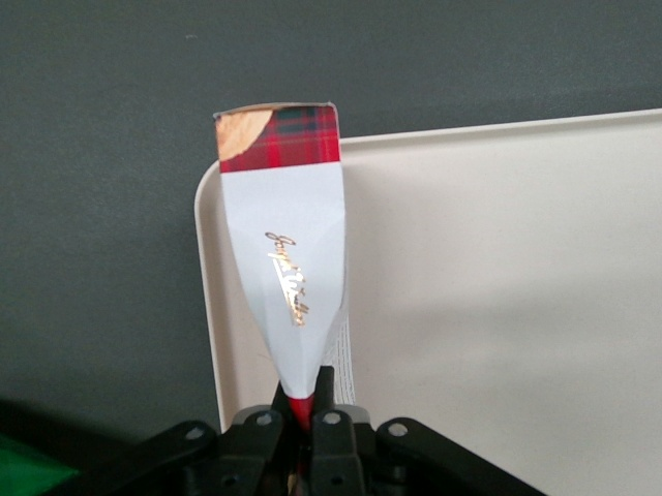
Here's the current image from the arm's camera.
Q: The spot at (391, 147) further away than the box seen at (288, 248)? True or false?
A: true
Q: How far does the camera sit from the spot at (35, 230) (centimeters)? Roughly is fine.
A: 24 centimeters.
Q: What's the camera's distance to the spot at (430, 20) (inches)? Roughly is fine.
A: Its depth is about 10 inches.
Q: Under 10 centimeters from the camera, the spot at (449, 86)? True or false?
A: false
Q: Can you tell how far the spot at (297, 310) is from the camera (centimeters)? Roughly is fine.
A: That's 13 centimeters.
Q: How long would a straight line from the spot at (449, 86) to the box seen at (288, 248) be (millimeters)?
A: Straight line: 174 millimeters.
